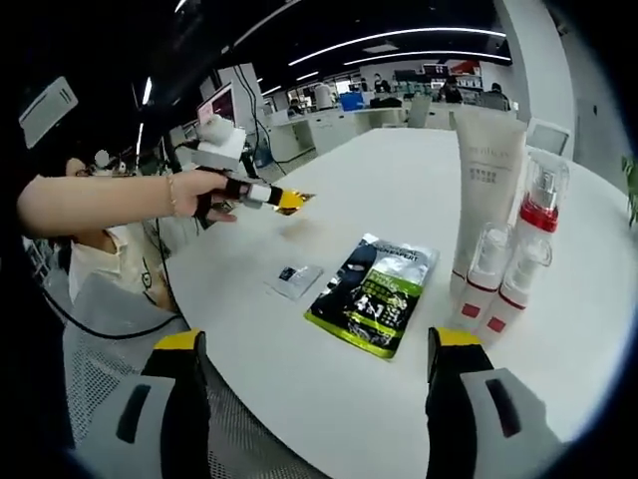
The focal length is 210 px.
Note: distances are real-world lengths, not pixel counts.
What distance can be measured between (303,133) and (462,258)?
401.2 centimetres

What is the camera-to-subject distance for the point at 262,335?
232 millimetres

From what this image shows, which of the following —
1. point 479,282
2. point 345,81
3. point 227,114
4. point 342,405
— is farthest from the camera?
point 345,81

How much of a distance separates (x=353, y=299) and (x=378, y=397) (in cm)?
11.7

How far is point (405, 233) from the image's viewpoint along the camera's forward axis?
1.012 feet

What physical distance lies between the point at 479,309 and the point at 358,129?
8.985 ft

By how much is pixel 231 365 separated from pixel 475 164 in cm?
31.4

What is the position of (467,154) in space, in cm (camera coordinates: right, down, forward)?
(11.5, -6.6, 12.1)

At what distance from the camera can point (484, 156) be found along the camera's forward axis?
110 millimetres

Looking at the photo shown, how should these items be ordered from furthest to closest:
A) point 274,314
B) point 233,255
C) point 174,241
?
point 174,241 → point 233,255 → point 274,314

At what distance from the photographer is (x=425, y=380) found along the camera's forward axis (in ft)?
0.465

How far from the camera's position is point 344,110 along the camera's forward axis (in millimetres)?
2452

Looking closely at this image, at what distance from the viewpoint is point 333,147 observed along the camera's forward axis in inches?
109.30

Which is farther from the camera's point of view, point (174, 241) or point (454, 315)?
point (174, 241)

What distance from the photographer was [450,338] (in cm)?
7.7

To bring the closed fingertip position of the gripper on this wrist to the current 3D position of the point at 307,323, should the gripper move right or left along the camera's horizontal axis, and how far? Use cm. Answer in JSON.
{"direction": "left", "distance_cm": 2.1}

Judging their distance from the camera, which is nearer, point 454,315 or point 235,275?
point 454,315

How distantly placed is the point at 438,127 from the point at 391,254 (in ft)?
7.243

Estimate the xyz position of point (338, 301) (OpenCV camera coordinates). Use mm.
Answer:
(26, 73, 242)

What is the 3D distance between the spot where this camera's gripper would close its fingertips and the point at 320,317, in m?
0.110

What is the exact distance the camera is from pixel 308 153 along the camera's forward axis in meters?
3.798

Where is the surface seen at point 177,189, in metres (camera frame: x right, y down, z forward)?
(-0.177, -0.065, 0.223)

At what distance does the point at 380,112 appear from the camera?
2.411 metres

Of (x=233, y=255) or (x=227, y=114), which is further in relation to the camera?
(x=227, y=114)

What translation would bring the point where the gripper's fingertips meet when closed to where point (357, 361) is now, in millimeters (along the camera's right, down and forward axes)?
(29, 64, 52)

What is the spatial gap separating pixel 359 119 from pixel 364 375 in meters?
2.793

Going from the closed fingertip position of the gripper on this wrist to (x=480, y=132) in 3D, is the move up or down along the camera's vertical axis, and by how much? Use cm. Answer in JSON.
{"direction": "up", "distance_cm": 13.4}
